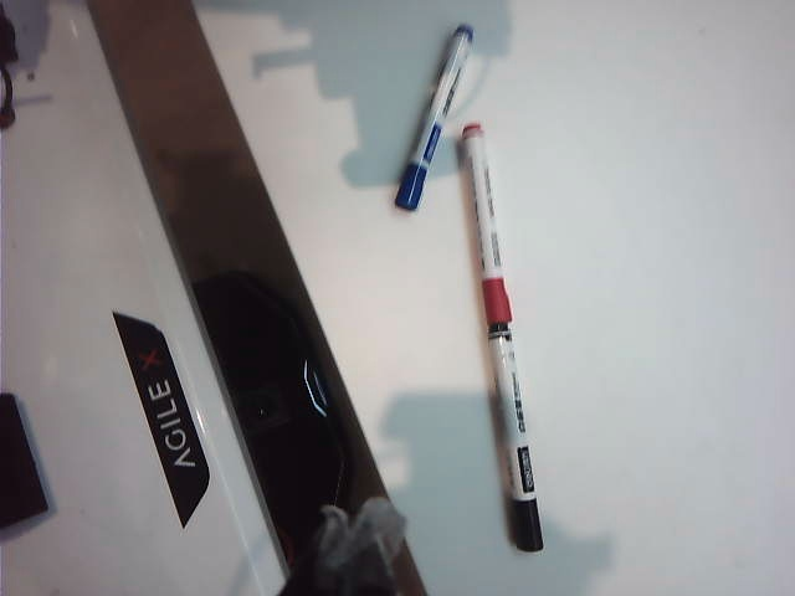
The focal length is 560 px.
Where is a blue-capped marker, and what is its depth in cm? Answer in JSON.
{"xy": [410, 193], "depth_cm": 39.1}
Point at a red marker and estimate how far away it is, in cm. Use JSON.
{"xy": [495, 294], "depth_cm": 38.0}
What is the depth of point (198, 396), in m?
0.38
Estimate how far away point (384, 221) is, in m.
0.40
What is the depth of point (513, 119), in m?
0.41
